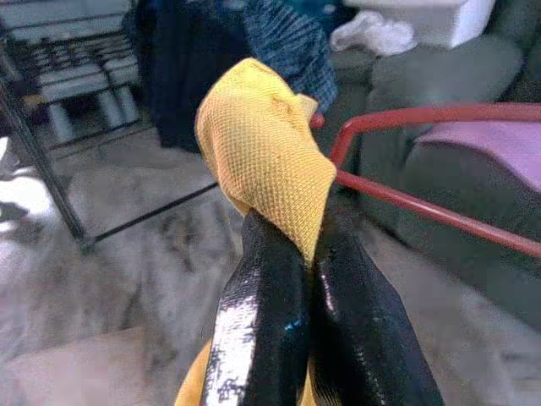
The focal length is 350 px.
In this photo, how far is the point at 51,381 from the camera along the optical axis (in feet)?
2.667

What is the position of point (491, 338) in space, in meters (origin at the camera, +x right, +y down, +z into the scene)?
(0.577, 0.360, 0.903)

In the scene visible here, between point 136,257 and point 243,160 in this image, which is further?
point 136,257

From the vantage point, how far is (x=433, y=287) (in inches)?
40.19

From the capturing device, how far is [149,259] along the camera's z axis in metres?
1.090

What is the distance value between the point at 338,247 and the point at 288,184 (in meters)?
0.017

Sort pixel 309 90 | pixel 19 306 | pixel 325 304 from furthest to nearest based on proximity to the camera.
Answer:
pixel 19 306, pixel 309 90, pixel 325 304

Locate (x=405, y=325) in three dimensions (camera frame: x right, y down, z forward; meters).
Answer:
(0.023, 0.022, 0.061)

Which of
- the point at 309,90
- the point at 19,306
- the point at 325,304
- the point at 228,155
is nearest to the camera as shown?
the point at 325,304

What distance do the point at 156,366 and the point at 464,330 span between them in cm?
80.9

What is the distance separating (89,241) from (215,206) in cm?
43.9

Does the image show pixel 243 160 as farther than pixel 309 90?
No

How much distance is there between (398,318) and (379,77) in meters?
0.989

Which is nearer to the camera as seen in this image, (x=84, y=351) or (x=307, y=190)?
(x=307, y=190)

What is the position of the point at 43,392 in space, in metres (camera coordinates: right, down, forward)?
(-0.540, 0.443, 0.794)

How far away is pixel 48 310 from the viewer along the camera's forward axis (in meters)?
0.948

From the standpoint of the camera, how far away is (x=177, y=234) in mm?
1176

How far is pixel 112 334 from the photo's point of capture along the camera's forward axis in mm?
896

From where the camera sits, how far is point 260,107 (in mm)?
88

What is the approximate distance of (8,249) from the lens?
1123mm

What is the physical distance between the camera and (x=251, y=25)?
0.767m

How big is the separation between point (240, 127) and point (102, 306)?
1.043m

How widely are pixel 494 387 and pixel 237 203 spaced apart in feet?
3.301
